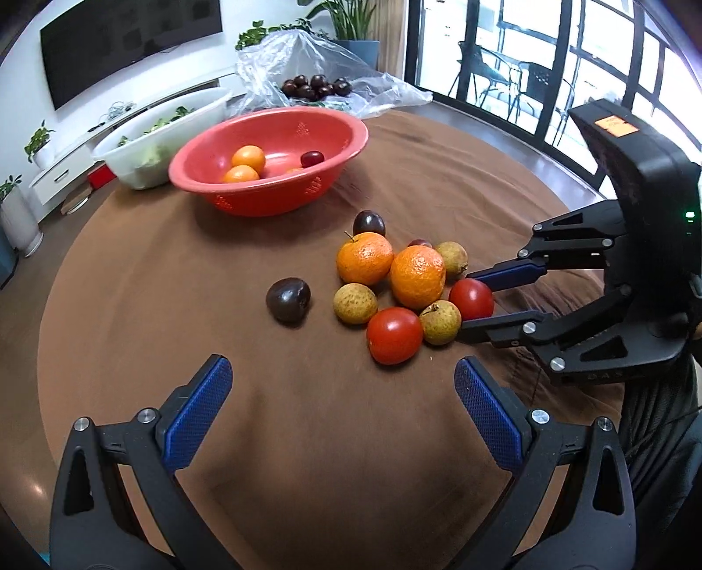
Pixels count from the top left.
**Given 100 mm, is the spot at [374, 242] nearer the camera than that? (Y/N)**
N

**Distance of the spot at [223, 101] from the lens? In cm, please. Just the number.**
26.2

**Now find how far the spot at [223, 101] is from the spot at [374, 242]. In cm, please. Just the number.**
27.9

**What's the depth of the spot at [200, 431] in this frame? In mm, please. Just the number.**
74

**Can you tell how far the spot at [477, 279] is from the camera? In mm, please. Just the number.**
168

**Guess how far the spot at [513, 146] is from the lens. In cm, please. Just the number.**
152.0

